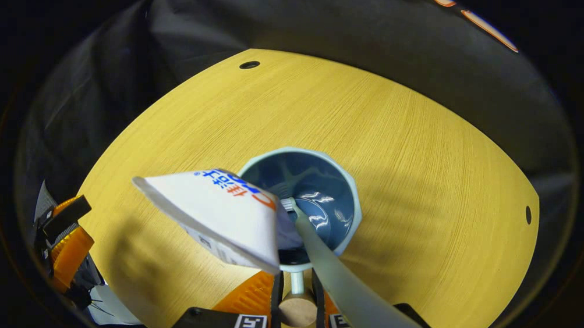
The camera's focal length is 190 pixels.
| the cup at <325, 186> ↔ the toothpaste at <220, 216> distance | 0.090m |
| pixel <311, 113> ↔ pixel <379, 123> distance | 0.110m |
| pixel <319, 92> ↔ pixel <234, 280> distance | 0.345m |
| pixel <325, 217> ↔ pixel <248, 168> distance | 0.078m |
